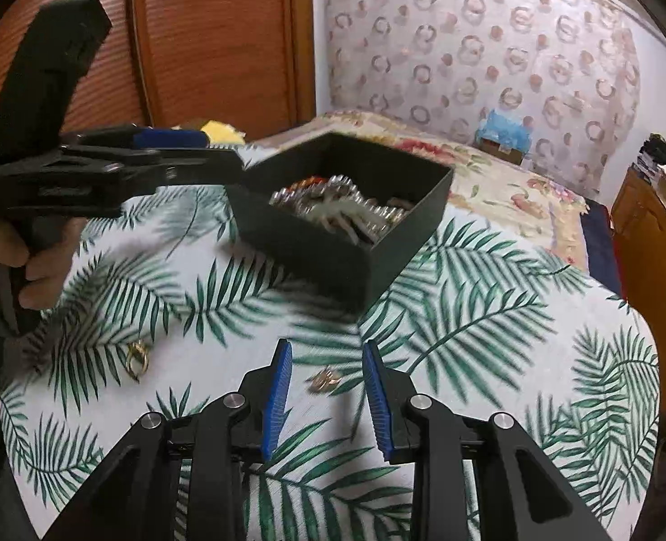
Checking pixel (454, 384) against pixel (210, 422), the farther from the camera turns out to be pixel (454, 384).
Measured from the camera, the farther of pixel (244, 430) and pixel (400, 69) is pixel (400, 69).
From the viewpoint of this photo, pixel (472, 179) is 91 centimetres away.
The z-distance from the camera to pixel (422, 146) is 108 centimetres.
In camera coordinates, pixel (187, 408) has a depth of 13 centimetres.
